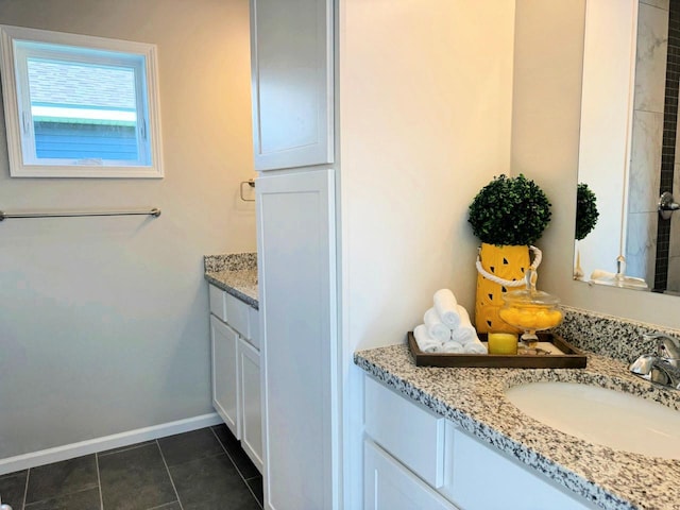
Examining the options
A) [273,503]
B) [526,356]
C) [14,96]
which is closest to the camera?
[526,356]

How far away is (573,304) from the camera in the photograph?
1388mm

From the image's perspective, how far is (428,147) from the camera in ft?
4.53

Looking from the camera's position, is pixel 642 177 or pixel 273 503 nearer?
pixel 642 177

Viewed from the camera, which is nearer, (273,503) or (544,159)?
(544,159)

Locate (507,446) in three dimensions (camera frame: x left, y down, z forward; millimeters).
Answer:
(-292, 334, 862)

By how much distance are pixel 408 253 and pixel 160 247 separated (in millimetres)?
1634

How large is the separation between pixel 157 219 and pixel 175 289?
38 centimetres

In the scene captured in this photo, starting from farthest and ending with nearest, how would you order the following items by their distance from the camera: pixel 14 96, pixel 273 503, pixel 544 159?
1. pixel 14 96
2. pixel 273 503
3. pixel 544 159

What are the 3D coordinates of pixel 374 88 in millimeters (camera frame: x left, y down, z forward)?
(-89, -429, 1276)

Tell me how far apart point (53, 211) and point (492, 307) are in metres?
2.03

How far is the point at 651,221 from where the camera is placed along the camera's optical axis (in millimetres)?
1187

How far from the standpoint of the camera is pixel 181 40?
2.52 m

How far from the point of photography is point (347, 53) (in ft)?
4.02

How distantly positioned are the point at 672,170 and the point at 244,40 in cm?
220

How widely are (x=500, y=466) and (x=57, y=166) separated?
2.31m

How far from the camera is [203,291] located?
2.72 meters

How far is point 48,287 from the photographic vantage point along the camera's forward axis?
2.38m

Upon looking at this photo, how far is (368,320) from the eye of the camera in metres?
1.36

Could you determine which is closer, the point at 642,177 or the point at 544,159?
the point at 642,177

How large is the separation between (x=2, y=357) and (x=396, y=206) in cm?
208

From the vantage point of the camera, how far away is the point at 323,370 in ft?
4.59

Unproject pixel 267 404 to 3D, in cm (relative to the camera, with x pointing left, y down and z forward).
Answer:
(27, 55, 181)
